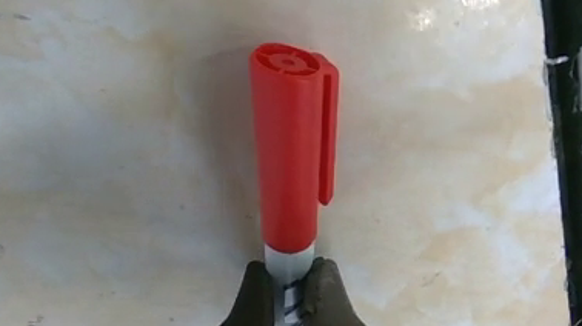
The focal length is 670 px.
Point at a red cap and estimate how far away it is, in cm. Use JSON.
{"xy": [291, 74], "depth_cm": 10.6}
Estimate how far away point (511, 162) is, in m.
0.14
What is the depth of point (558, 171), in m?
0.14
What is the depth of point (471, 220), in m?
0.15
